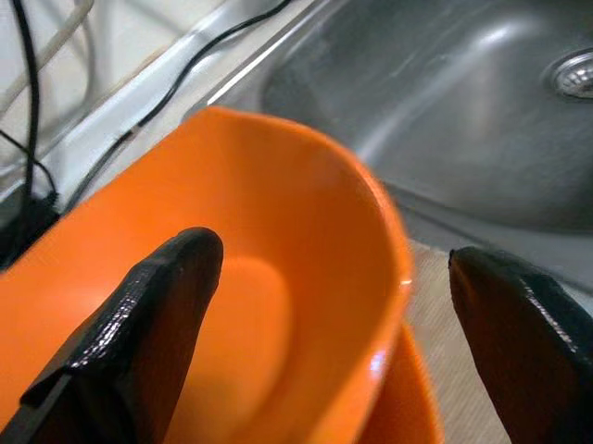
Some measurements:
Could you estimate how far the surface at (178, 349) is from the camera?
Depth: 7.7 centimeters.
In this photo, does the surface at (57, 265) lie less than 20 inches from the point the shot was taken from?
Yes
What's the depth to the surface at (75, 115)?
It's 37.5 centimeters away.
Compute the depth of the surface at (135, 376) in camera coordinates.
About 6.0 centimeters from the camera.
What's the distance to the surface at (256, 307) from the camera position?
18.8 centimeters or so.
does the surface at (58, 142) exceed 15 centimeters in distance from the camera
Yes
